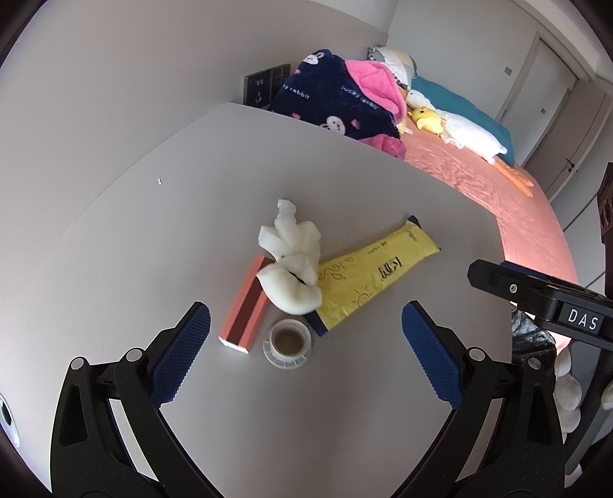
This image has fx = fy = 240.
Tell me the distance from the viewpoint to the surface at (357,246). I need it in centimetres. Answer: That's 21.1 cm.
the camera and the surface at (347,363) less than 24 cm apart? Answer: Yes.
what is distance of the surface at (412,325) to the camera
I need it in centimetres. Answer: Maybe 9.6 cm.
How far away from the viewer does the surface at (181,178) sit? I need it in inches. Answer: I'd estimate 8.7 in.
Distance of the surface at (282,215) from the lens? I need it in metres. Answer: Roughly 0.204 m from the viewpoint.
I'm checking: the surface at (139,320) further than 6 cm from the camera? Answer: Yes.
